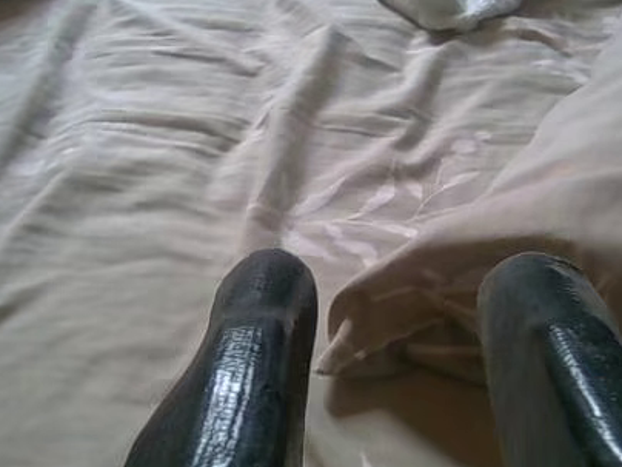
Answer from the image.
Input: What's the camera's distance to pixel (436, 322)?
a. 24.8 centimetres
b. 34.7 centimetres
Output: a
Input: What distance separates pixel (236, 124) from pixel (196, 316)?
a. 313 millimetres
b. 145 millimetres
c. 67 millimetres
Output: b
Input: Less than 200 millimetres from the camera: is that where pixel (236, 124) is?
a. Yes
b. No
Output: b
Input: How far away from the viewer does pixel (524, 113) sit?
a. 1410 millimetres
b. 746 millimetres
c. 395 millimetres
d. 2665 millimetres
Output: c
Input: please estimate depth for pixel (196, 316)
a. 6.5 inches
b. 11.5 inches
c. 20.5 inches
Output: b
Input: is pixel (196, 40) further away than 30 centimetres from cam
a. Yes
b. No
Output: a
